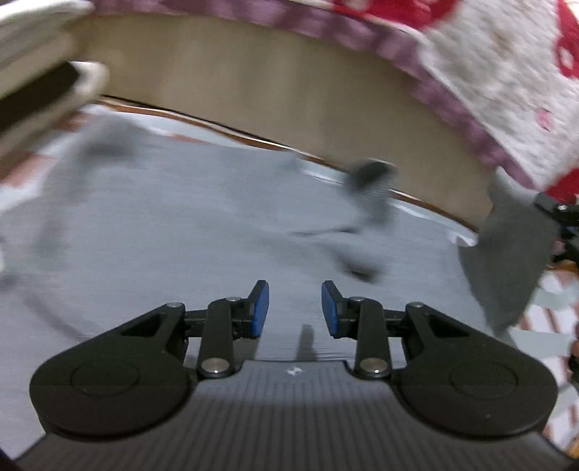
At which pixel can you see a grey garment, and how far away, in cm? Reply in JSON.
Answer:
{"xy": [181, 225], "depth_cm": 23.8}

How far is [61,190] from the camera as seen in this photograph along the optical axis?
0.199 m

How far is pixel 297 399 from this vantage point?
49mm

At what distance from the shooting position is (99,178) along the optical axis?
0.234 meters

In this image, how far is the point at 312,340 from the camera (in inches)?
8.07

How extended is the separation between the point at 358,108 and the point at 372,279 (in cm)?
26.1

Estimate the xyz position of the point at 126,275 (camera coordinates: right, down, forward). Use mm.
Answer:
(-134, 41, 188)

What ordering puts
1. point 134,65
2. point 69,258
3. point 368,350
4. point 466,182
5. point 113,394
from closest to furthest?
point 113,394 → point 368,350 → point 69,258 → point 134,65 → point 466,182

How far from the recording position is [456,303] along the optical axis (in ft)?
0.964

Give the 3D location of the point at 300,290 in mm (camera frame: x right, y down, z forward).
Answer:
(7, 57, 231)

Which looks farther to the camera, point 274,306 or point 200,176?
point 200,176

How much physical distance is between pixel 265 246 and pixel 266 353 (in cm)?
10.1

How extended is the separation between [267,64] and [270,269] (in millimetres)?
301

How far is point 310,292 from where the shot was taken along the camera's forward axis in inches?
9.15

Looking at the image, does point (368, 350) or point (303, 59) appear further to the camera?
point (303, 59)

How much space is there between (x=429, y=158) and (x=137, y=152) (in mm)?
446

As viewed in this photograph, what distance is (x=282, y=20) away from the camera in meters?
0.296

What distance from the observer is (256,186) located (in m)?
0.305
